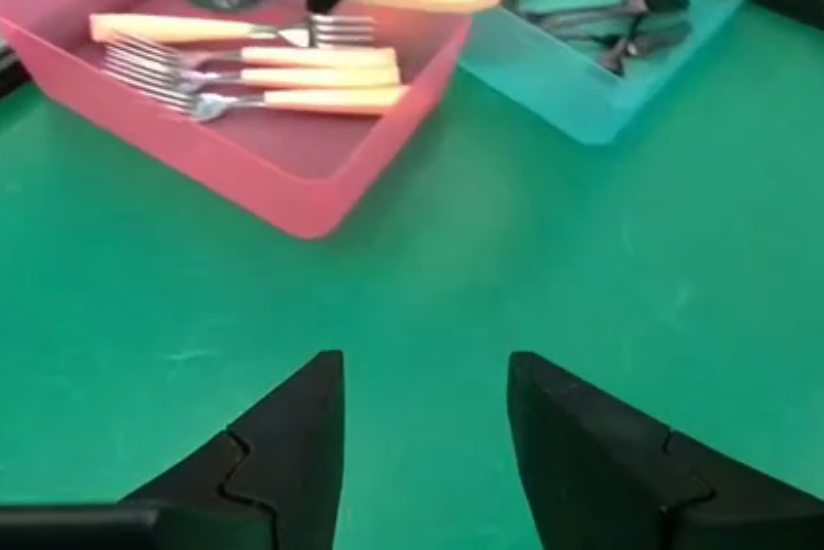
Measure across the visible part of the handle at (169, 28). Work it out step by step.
True size: about 11.6 cm
Endpoints: (92, 28), (255, 28)
Size in pixels = 255 - 92 = 163 px
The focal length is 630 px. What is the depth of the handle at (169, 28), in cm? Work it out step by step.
Depth = focal length * true size / size in pixels = 630 * 11.6 / 163 = 44.8 cm
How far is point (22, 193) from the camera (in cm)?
38.9
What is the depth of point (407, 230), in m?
0.395
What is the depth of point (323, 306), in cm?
36.3
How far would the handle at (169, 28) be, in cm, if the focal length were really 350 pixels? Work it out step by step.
Depth = focal length * true size / size in pixels = 350 * 11.6 / 163 = 24.9 cm
